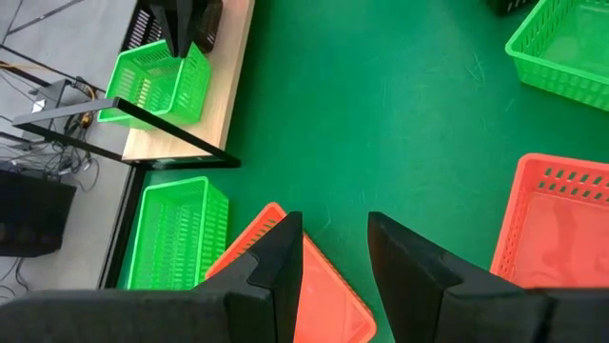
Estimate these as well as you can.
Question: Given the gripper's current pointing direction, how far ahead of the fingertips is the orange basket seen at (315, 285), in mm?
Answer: 170 millimeters

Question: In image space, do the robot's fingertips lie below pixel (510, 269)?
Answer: no

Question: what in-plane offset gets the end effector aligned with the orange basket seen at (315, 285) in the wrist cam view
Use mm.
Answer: 2 millimeters to the left and 165 millimeters down

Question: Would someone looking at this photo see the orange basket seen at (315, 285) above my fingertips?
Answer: no

